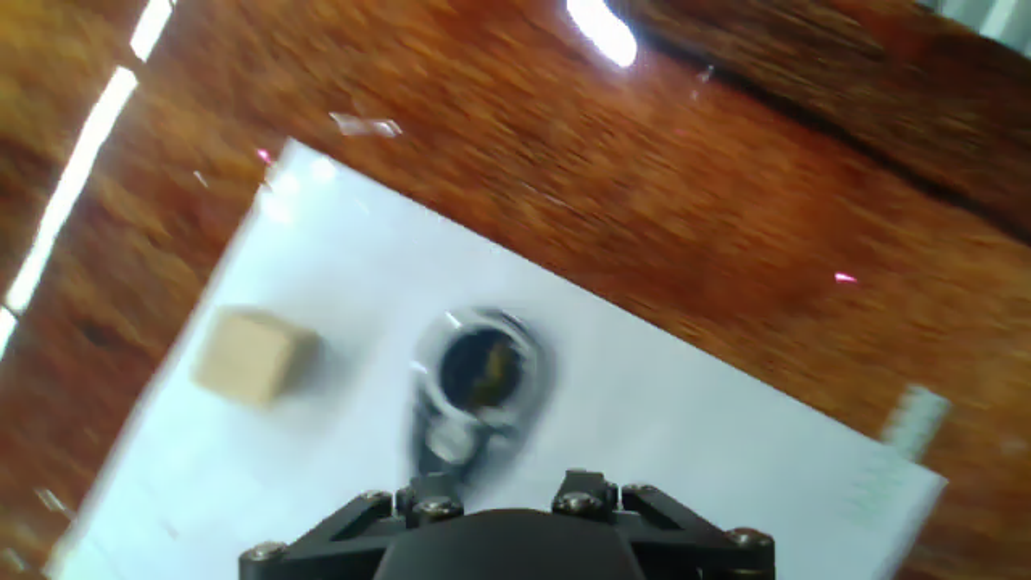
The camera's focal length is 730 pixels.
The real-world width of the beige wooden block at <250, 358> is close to 0.038 m.
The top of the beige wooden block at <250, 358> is 0.021 m above the work surface.
